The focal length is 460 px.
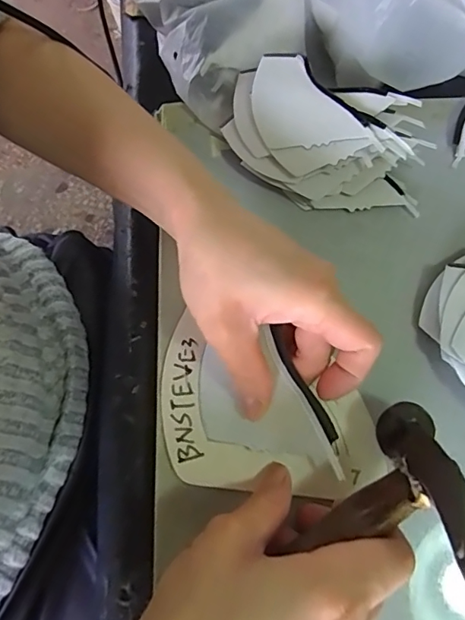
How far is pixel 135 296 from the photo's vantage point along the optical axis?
31.9 centimetres

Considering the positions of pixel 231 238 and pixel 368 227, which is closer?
pixel 231 238

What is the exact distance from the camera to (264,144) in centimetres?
29.8

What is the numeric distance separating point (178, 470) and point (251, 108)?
0.23 meters

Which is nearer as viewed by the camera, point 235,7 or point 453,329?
point 453,329

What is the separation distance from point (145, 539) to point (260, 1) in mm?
356

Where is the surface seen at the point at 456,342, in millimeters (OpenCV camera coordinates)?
(133, 17, 265)

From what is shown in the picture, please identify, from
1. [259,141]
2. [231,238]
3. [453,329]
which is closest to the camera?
[231,238]

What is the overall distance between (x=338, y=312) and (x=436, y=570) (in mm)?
147

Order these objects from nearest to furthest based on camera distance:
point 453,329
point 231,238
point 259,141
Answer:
point 231,238
point 453,329
point 259,141

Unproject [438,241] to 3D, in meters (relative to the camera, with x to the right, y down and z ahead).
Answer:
(0.149, -0.049, 0.311)

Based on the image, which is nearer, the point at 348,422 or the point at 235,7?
the point at 348,422

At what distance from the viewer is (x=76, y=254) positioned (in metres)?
0.43

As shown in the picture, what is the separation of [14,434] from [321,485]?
6.75 inches

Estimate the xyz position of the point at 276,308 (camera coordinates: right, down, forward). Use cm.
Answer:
(2.3, -0.3, 22.7)

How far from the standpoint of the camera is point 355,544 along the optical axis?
0.693ft

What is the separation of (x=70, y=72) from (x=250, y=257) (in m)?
0.17

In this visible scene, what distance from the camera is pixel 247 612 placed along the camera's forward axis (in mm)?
190

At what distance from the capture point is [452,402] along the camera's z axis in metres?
0.28

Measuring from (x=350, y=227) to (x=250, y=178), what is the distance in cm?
8.1

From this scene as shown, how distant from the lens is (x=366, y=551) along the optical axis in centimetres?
20.9

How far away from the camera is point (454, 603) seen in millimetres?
258

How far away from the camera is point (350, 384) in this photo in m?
0.24
